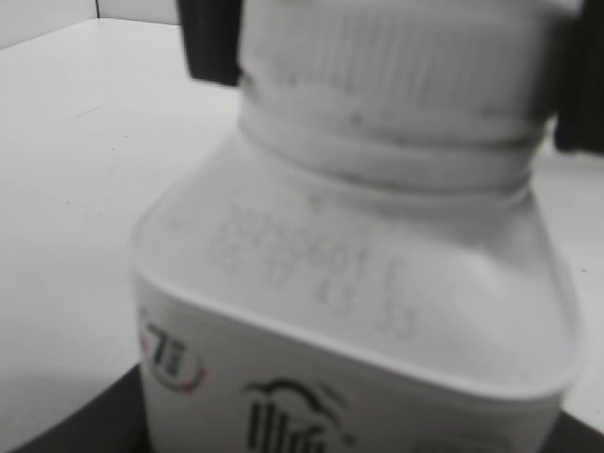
- depth from camera for the surface at column 105, row 240
In m, please. Number only.
= 0.234
- What is the true 3D distance from the surface at column 591, row 313 to the surface at column 105, row 240? In m, please. Number only.
= 0.242
- So how far away from us is the surface at column 21, row 301 in this picture? In m, please. Number only.
= 0.198
- What's the z-distance of the surface at column 107, row 118 from the camera? In m, please. Number only.
= 0.352
